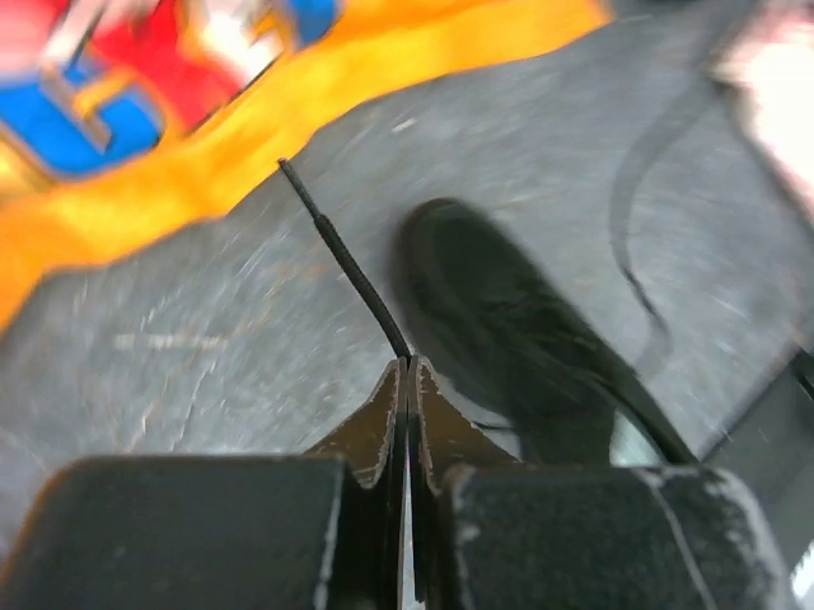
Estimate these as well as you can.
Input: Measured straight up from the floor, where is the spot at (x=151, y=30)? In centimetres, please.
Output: 9.9 cm
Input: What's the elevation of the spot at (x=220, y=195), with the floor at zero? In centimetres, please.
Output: 5.1 cm
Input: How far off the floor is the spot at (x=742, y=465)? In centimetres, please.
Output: 0.0 cm
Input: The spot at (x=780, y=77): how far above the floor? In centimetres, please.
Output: 3.9 cm
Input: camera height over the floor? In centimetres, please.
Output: 34.4 cm
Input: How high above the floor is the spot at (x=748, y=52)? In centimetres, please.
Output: 3.3 cm
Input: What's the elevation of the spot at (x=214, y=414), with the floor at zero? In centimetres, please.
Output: 0.0 cm
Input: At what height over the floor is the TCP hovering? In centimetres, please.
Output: 19.8 cm
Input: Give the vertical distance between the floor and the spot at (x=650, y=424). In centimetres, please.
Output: 9.5 cm
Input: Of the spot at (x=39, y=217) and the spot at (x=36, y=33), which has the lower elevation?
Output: The spot at (x=39, y=217)
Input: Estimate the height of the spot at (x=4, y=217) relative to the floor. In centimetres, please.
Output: 8.0 cm
